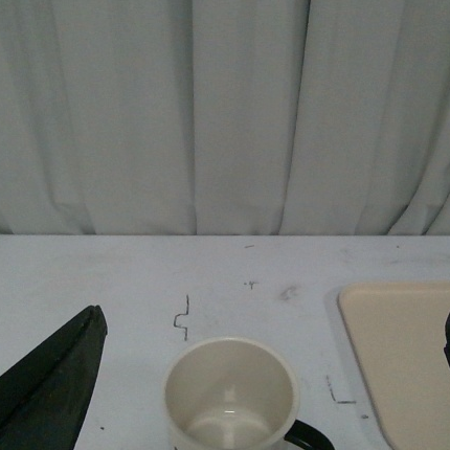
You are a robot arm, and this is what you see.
Query: The mug sideways from the fingers: how far (centimetres)? Tell me briefly.
Result: Best guess: 0.6cm left.
Query: Relative to the gripper, where exactly is the handle: left/right, above/below, ahead/behind (centimetres)? Answer in a sentence.
Result: Travel 4.5cm right, 19.0cm down and 8.1cm forward.
Query: Robot, how far forward along the tool axis is the mug from your fingertips (centimetres)? Tell me briefly.
Result: 15.8cm or so.
Query: Going by the picture from the wrist, should the gripper shift up or shift down to point at the mug? Answer in a sentence.
Result: I'd say down.
